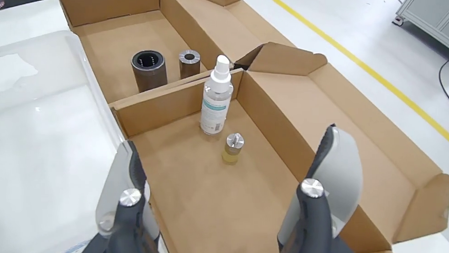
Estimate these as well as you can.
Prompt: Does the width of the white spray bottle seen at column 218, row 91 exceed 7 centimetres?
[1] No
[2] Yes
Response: 1

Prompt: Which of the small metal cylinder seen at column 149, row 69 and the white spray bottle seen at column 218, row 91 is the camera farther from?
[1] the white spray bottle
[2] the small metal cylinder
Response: 2

